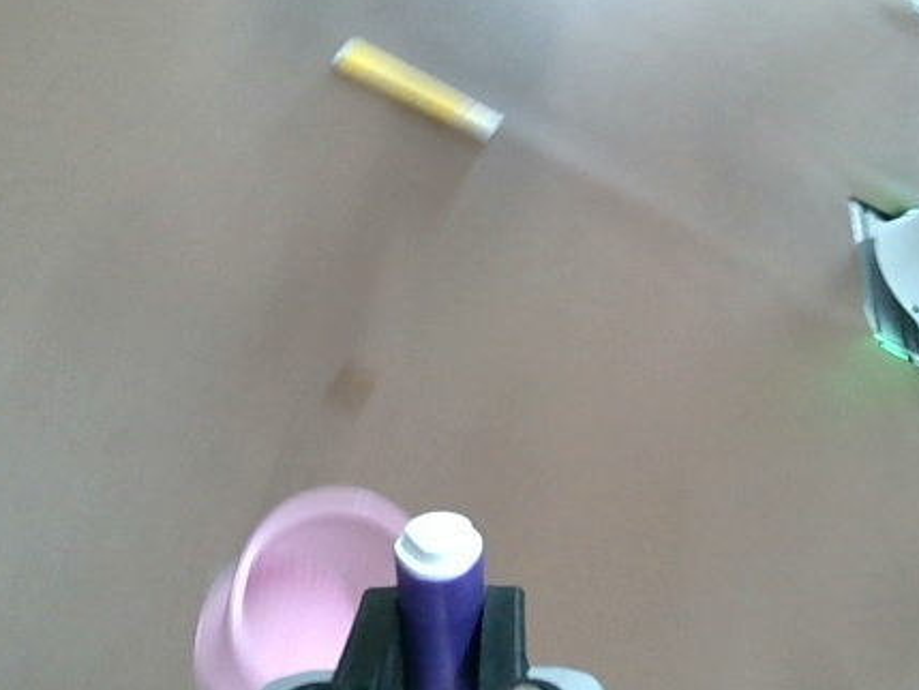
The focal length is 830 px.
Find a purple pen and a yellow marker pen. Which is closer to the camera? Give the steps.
Purple pen: at (438, 549), depth ≈ 14.2 cm
Yellow marker pen: at (363, 61), depth ≈ 62.7 cm
Compare the depths: 14.2 < 62.7
Closer to the camera: purple pen
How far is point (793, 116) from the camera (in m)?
0.93
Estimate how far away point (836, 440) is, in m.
0.69
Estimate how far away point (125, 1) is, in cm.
55.5
